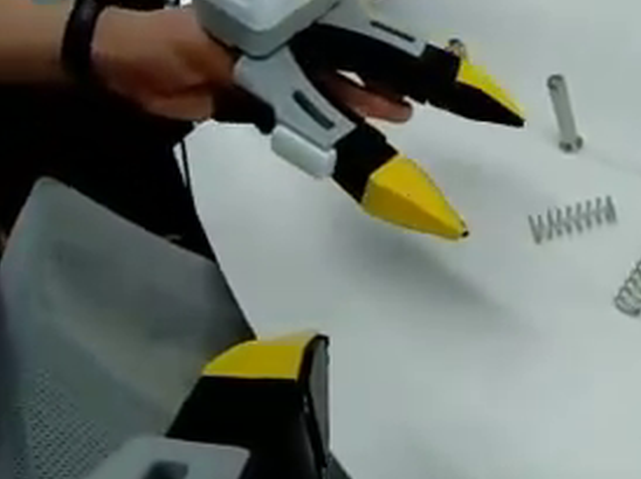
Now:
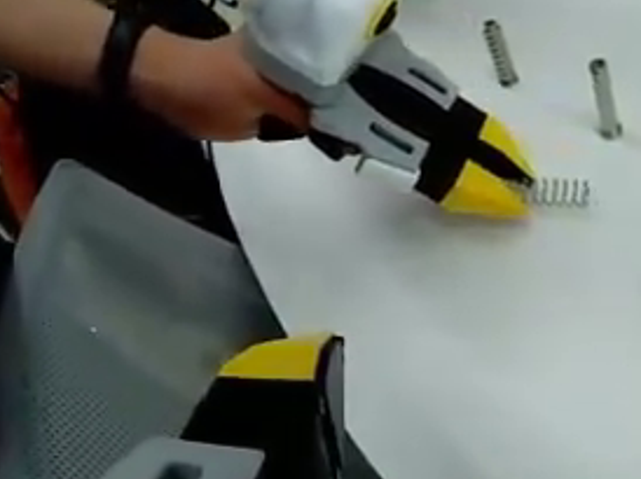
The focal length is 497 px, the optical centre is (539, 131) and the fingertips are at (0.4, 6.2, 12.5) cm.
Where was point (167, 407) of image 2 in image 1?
[149, 419]
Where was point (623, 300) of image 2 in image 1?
[583, 309]
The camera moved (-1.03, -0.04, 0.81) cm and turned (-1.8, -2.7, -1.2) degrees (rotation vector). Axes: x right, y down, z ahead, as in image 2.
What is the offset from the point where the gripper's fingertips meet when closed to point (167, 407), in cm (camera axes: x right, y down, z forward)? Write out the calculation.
Match in image 1: (149, 419)
Lens distortion: too large to triangulate
Estimated depth ~ 19.7 cm
Right of the camera ~ -22.1 cm
Down from the camera ~ 16.4 cm
Offset = (right, down, depth) - fingertips = (-22.1, 16.4, 19.7) - (0.4, 6.2, 12.5) = (-22.5, 10.2, 7.2) cm
Between the fingers? no
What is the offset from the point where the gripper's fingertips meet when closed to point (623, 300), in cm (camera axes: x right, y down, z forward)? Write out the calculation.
Match in image 1: (583, 309)
Lens distortion: too large to triangulate
Estimated depth ~ 24.4 cm
Right of the camera ~ 4.4 cm
Down from the camera ~ 8.7 cm
Offset = (right, down, depth) - fingertips = (4.4, 8.7, 24.4) - (0.4, 6.2, 12.5) = (4.0, 2.5, 11.9) cm
Between the fingers? no
